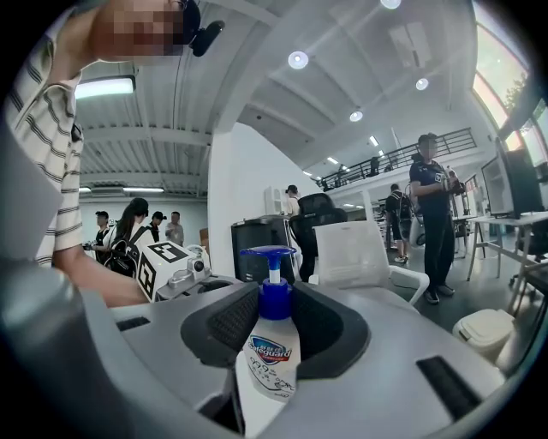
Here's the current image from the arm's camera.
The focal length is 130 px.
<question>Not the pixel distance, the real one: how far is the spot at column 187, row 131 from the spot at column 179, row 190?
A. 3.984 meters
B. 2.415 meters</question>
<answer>B</answer>
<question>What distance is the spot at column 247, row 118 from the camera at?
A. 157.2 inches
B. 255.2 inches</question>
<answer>A</answer>
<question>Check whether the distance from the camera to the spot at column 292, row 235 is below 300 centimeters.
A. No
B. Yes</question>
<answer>B</answer>
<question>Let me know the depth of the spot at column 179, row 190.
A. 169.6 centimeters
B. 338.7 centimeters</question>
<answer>B</answer>
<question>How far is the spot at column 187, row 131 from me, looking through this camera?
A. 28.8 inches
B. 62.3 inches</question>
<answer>B</answer>
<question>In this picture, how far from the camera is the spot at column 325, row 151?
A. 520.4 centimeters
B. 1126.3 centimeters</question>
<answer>A</answer>
